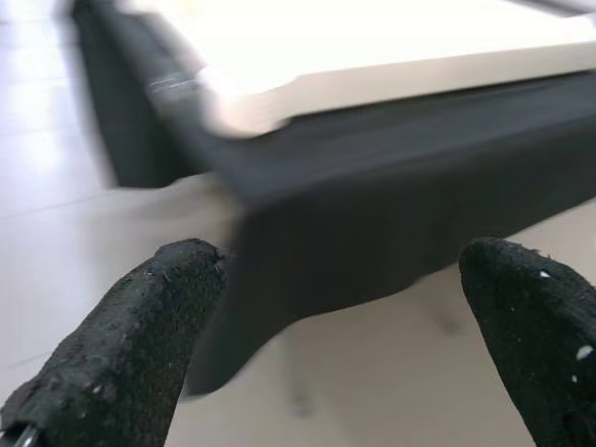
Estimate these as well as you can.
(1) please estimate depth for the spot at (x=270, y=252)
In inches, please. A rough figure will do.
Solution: Maybe 11 in.
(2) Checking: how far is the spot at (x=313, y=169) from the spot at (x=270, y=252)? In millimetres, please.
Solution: 65 mm or so.
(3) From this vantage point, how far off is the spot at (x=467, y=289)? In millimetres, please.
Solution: That's 100 mm.
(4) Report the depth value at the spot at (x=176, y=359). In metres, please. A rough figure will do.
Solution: Maybe 0.08 m.
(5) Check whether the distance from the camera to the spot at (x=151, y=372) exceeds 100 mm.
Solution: no
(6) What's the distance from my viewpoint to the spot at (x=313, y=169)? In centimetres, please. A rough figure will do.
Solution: Depth: 29 cm.
